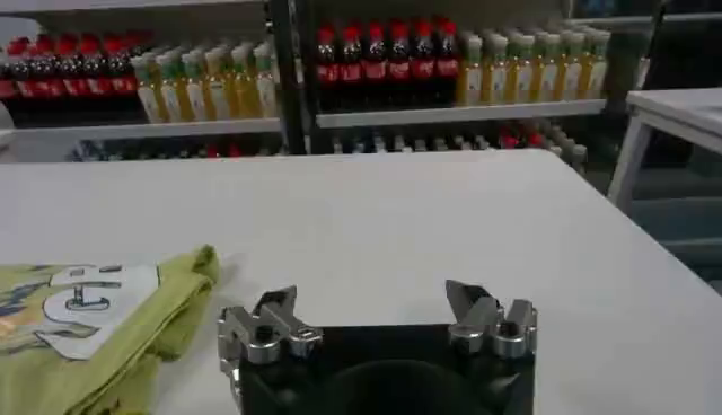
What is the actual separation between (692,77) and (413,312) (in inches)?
87.32

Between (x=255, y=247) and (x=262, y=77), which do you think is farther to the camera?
(x=262, y=77)

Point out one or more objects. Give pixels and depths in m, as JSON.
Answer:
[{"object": "shirt", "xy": [91, 320], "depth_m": 0.319}]

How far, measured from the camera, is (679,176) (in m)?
1.988

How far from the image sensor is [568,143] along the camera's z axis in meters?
1.253

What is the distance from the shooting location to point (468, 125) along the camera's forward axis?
4.487 ft

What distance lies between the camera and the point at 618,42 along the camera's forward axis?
3.509 feet

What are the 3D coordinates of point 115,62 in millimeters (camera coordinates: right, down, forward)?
(-739, -450, 1093)

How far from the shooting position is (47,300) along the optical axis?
0.341m

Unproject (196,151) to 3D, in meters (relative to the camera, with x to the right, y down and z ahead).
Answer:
(-0.614, -0.230, 1.354)

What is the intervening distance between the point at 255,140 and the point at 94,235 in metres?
0.940

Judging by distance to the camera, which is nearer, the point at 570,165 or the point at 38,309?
the point at 38,309

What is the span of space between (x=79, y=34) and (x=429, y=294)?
64.00 inches

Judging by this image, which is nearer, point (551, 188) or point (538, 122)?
point (551, 188)

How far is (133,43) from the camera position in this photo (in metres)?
1.158

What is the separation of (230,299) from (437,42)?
996mm

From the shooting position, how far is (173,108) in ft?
3.763

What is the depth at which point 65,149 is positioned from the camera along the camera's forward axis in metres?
1.385
